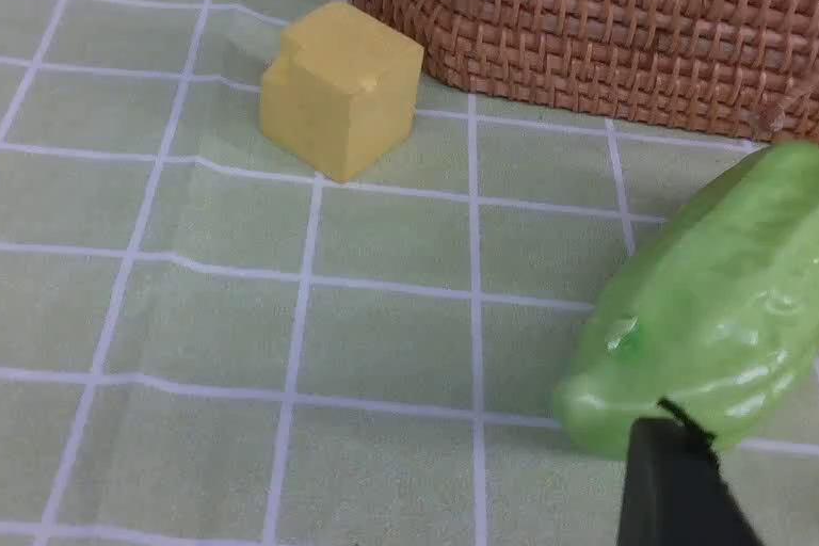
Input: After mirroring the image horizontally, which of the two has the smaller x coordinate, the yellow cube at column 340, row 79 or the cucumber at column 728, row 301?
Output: the cucumber
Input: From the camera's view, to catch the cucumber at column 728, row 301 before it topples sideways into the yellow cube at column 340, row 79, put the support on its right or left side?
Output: left
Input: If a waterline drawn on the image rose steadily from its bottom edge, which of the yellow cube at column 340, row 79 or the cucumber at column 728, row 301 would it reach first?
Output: the cucumber
